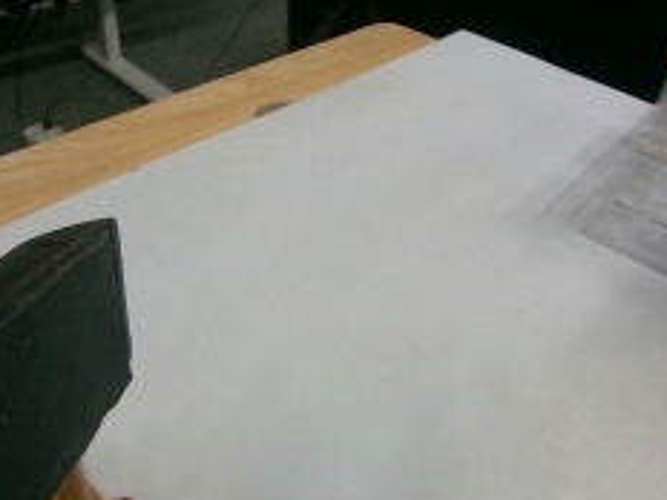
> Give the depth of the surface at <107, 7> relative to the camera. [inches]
The surface at <107, 7> sits about 65.0 in away.
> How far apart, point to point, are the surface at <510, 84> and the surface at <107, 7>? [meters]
Best guess: 1.419 m.
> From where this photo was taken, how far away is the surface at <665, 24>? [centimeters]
Roughly 91.9 cm.
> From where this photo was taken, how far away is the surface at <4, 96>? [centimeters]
That's 162.7 cm.
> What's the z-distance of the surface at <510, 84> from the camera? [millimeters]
I'd say 560 mm.
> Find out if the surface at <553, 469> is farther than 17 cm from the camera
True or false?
true
